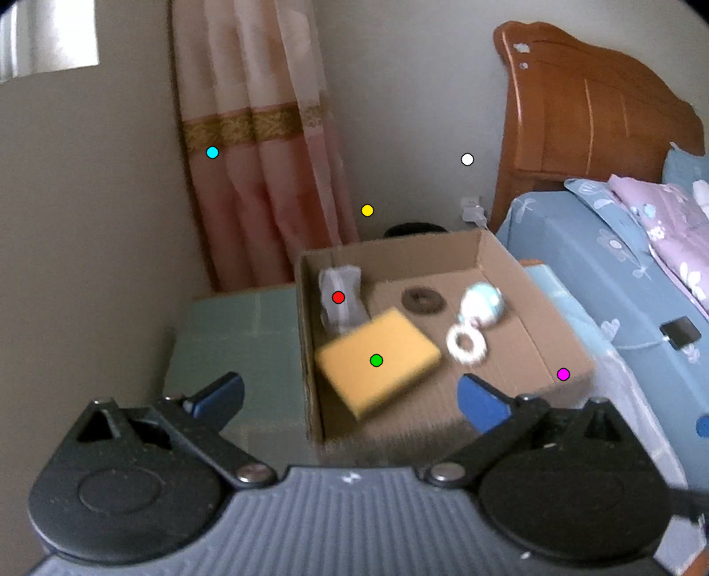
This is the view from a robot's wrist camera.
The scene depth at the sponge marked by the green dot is 29cm.
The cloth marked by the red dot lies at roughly 37cm from the camera.
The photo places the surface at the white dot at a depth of 107cm.
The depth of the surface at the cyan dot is 55cm.
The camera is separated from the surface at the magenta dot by 28cm.
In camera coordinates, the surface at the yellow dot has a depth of 114cm.
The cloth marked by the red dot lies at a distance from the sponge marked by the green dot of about 10cm.
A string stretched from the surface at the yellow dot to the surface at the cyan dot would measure 68cm.
